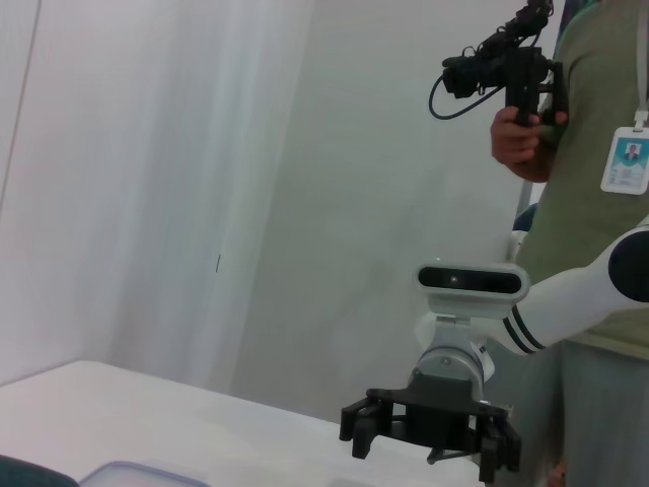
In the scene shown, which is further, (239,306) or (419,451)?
(239,306)

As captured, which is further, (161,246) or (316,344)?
(316,344)

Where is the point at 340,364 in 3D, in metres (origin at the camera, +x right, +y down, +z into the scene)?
(0.064, 0.347, 1.805)

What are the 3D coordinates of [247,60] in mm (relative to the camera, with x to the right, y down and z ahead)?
(-147, -389, 1298)

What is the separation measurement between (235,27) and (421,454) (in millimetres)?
834

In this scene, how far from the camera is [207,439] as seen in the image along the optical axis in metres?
0.717

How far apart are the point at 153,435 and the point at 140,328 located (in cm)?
39.7

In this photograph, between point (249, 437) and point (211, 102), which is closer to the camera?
point (249, 437)

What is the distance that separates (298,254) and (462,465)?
1.032m

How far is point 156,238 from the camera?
3.445ft

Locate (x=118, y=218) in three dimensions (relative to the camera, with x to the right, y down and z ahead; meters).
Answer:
(-0.291, -0.040, 0.902)

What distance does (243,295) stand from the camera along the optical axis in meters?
1.689

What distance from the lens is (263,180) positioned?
1.610 metres

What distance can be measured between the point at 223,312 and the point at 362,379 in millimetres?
506

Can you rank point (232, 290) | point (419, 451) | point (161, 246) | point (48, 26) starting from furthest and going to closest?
point (232, 290) > point (161, 246) > point (419, 451) > point (48, 26)

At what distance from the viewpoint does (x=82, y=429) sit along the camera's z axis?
2.201ft

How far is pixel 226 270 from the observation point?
1.478m

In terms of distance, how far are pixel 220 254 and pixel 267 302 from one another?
1.363 feet

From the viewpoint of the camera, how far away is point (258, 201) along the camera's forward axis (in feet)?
5.288

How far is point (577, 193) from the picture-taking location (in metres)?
0.947

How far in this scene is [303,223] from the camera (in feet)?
5.830

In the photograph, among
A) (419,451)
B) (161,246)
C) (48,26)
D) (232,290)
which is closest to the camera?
(48,26)

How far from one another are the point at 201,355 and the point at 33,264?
748mm
